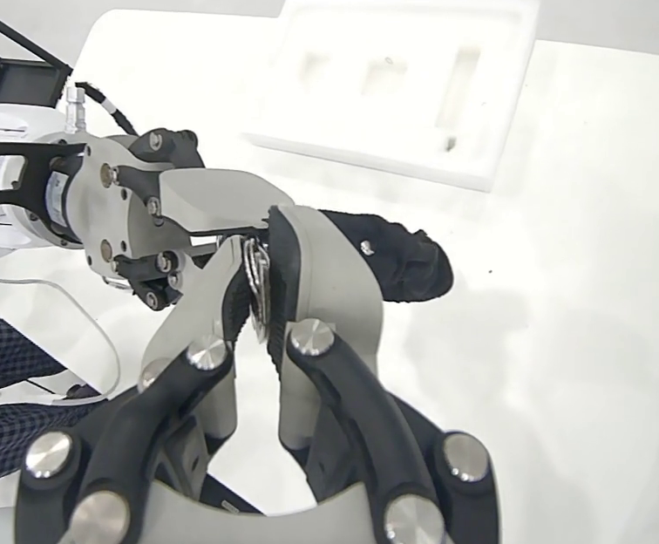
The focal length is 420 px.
Question: Depth-wise, how much farther is the spot at column 561, row 176 than the spot at column 208, row 176? A rough figure will do. Answer in a sentence.
Answer: The spot at column 561, row 176 sits 269 mm further back.

Question: How far from the camera would you say the spot at column 420, row 25 is? A rough figure will do. Answer in a sentence.
Answer: I'd say 462 mm.

Question: depth from camera for the spot at column 575, row 173
A rough figure will do. Tell me briefly.
Answer: 434 mm, roughly.

Question: What's the range from the camera to the spot at column 499, row 452? A rough figure will do. Tell me briefly.
Answer: Maybe 424 mm.

Question: How far away from the viewer does the spot at column 125, row 343 sit? A rough figure will do. Answer in a sentence.
Answer: It's about 570 mm away.

Question: Estimate the camera's range to the spot at column 442, row 136. A rough figure will do. Tell me briefly.
Answer: Depth: 442 mm.

